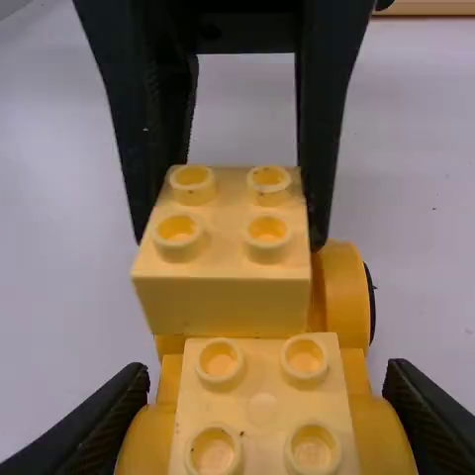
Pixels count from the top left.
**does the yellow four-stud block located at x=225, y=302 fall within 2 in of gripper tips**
yes

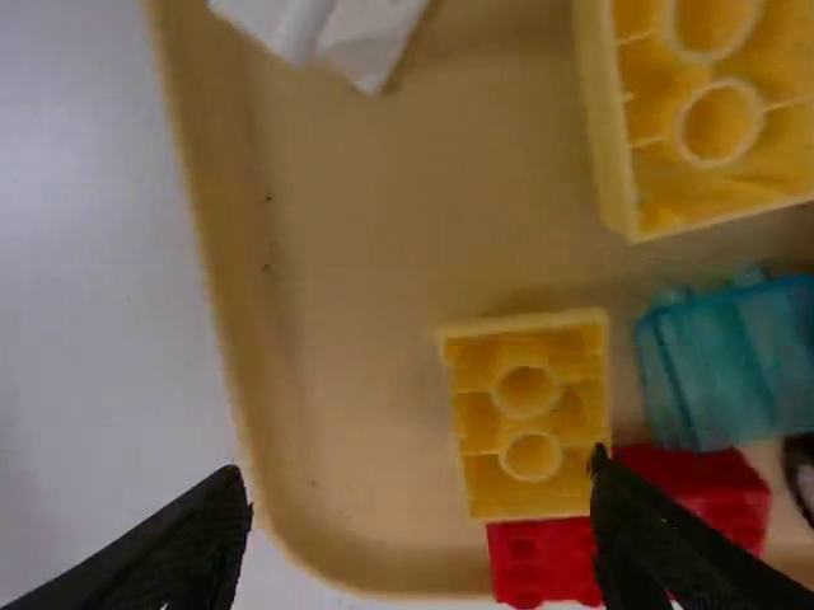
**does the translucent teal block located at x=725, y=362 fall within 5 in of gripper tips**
yes

